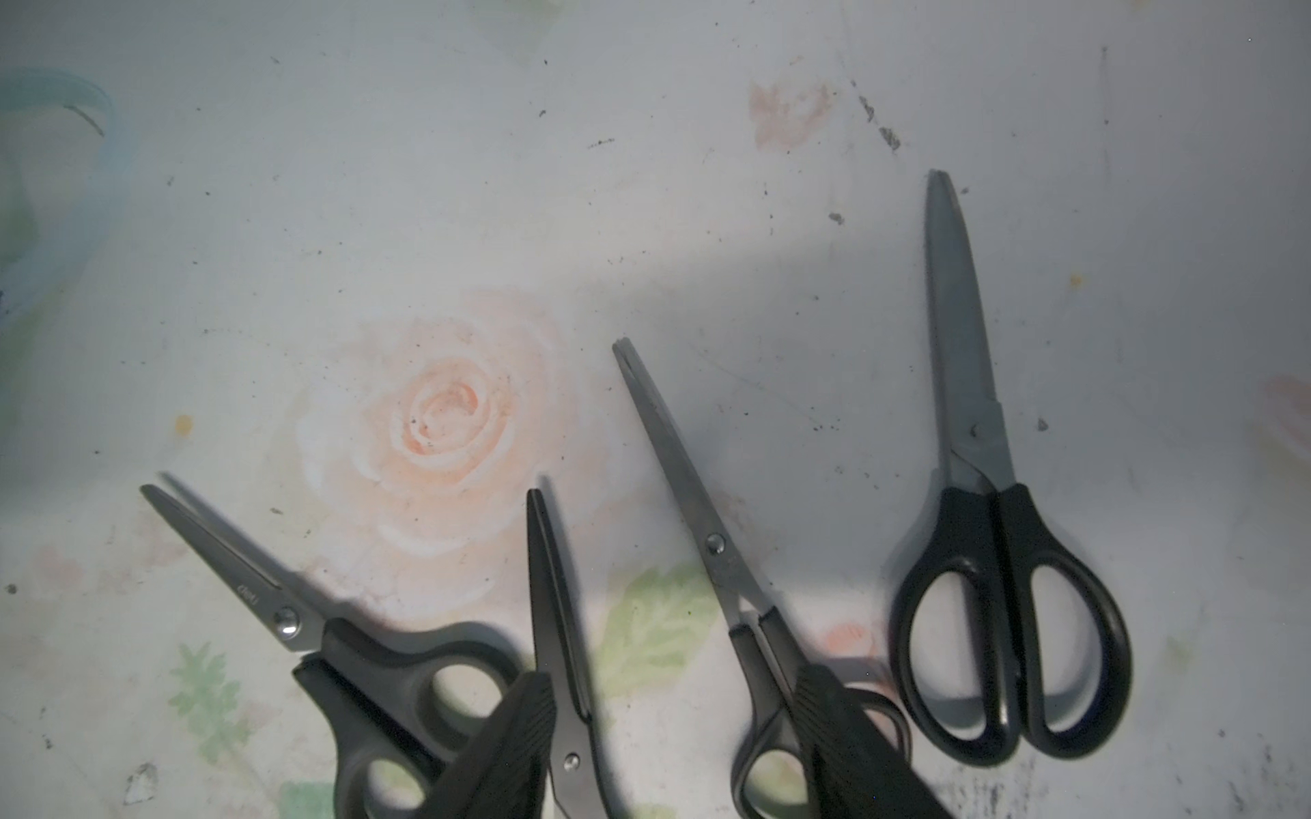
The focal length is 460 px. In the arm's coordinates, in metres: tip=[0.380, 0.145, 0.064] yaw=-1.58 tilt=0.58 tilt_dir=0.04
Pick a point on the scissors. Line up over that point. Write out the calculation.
Scissors: at (990, 541)
Where the gripper would land: (666, 610)
Error right in the image: about 0.098 m
Error up in the image: about 0.023 m
Image right, in the arm's axes = (cos(yaw), sin(yaw)) = (cos(-1.58), sin(-1.58)) = (-0.009, -1.000)
Image up, in the arm's axes = (-sin(yaw), cos(yaw)) = (1.000, -0.009)
Move = error right * image right + error up * image up = 0.098 * (-0.009, -1.000) + 0.023 * (1.000, -0.009) = (0.022, -0.098) m
Goal = tip + move = (0.380, 0.145) + (0.022, -0.098) = (0.402, 0.047) m
Distance to move = sqrt(0.022^2 + (-0.098)^2) = 0.100 m
Lined up already (within 0.02 m)? 0.100 >= 0.02, so no
